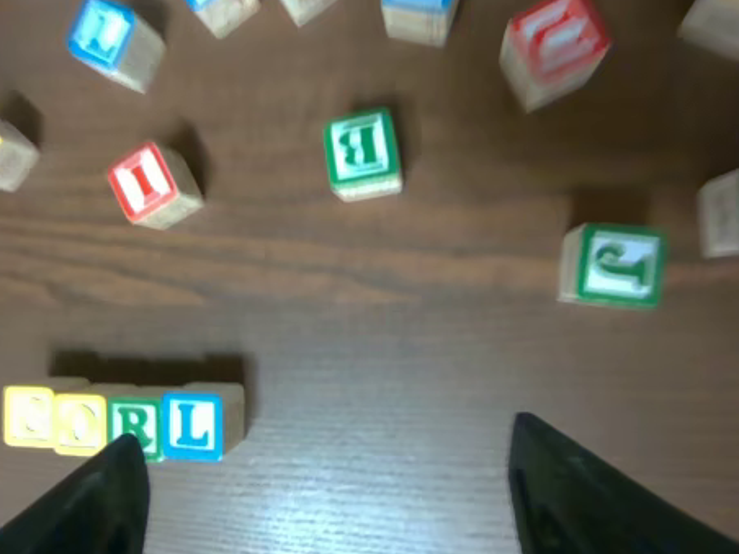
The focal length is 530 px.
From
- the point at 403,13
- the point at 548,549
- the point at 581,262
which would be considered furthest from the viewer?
the point at 403,13

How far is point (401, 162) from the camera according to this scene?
26.1 centimetres

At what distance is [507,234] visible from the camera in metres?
0.254

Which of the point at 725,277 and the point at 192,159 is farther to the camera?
the point at 192,159

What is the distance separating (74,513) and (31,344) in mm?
269

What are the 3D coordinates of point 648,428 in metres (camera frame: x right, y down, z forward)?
(0.121, 0.066, 0.244)

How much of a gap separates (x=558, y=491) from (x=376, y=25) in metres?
0.244

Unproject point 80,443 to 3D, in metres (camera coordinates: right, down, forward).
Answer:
(-0.142, 0.082, 0.247)

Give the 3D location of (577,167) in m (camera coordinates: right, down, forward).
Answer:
(0.093, -0.050, 0.251)

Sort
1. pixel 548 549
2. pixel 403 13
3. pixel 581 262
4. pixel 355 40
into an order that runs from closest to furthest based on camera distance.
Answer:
pixel 548 549, pixel 581 262, pixel 403 13, pixel 355 40

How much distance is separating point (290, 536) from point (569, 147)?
0.230 meters

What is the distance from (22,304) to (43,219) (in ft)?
0.168

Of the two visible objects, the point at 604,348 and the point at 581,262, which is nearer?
the point at 581,262

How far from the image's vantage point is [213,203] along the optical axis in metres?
0.273

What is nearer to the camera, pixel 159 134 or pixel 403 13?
pixel 403 13

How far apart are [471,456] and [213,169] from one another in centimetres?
19.2

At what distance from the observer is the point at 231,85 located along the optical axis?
0.273 metres

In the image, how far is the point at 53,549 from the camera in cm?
6.0

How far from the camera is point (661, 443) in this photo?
243 millimetres

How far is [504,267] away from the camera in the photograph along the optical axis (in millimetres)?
254

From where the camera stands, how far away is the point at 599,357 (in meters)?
0.248

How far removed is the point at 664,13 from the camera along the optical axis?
248 mm

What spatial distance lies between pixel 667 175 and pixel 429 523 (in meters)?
0.191
